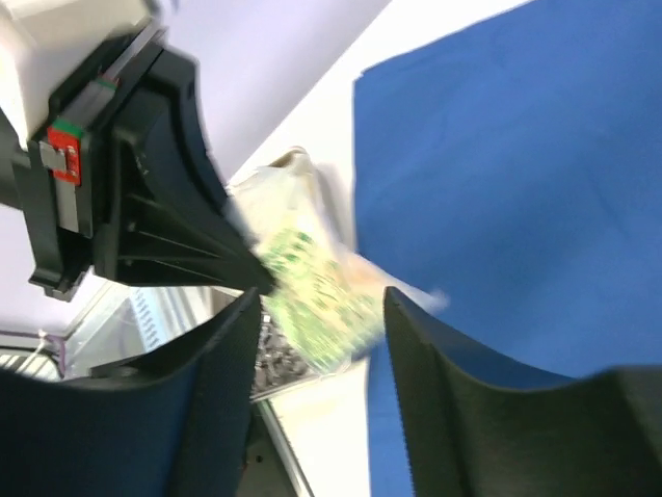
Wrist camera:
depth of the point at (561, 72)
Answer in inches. About 13.2 in
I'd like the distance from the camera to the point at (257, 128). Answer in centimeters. About 54.2 cm
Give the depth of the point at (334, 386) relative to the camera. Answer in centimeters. About 36.6 cm
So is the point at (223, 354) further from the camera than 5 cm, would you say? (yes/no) Yes
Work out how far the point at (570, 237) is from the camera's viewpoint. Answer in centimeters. About 29.8 cm
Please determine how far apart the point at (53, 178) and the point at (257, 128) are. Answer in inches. About 17.3 in
